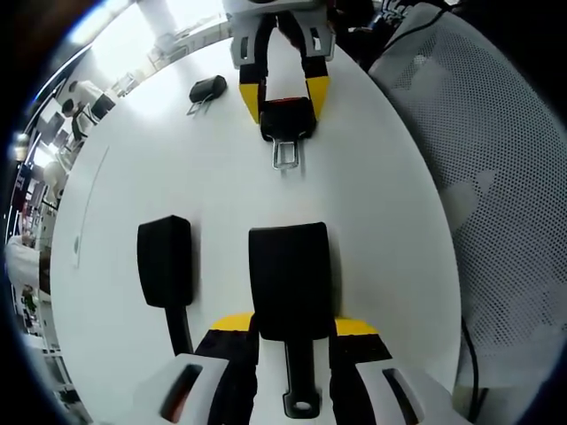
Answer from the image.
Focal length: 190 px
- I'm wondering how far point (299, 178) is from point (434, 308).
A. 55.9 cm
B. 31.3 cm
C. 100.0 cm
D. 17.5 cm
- D
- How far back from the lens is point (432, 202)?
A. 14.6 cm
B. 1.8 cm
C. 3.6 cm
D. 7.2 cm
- A
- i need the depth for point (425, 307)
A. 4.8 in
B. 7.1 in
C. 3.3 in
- A
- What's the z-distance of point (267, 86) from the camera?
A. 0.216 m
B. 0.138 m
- A
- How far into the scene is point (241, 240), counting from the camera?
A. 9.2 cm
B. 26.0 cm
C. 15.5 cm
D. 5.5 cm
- C
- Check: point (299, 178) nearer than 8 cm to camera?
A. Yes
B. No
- B
